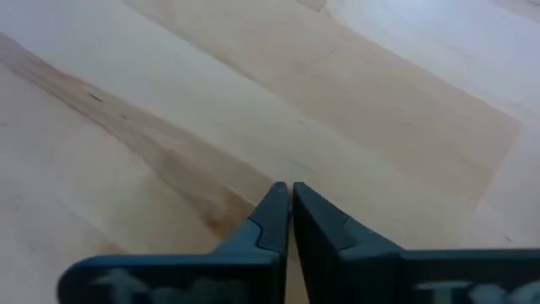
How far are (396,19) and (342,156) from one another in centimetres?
6.7

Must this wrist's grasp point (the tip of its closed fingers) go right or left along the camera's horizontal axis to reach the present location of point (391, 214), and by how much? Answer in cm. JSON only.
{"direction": "right", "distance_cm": 3.8}

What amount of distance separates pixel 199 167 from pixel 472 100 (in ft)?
0.385

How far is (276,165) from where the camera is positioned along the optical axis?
114mm

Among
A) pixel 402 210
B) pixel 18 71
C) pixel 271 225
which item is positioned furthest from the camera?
pixel 18 71

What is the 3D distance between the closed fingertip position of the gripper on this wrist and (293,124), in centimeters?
3.0

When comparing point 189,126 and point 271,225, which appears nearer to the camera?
point 271,225

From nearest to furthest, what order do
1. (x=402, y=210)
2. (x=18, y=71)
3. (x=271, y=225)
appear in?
(x=271, y=225) < (x=402, y=210) < (x=18, y=71)

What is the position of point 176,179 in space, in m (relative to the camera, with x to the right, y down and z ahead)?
(-0.038, 0.012, 0.115)

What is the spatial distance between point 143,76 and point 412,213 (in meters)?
0.129

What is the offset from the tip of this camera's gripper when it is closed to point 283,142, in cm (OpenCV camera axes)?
(-0.4, -2.2, 0.6)

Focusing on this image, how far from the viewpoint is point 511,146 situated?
0.109 meters

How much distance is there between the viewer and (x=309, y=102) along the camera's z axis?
0.386ft

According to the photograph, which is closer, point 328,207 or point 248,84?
point 328,207

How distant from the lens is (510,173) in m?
0.108

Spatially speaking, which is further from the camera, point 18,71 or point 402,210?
point 18,71

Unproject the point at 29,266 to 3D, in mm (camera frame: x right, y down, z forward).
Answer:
(-99, 48, 113)

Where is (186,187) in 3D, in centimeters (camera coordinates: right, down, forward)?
(-3.4, 1.6, 11.5)

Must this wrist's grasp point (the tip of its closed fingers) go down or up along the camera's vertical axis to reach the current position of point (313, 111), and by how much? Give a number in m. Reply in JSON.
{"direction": "up", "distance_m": 0.035}

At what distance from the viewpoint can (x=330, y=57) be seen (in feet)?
0.395

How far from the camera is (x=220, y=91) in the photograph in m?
0.121

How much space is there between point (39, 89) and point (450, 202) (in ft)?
0.609

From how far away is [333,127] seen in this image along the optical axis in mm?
115

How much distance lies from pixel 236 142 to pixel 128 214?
0.054 m

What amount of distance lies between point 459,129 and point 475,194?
2.7 cm

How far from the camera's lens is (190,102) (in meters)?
0.121

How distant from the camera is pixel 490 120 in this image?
112 millimetres
